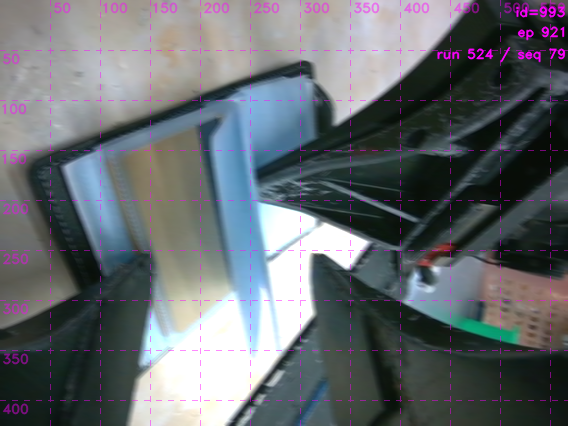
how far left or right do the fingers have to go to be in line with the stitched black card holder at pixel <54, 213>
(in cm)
left: 6.0
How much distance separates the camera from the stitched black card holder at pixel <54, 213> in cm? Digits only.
12.9
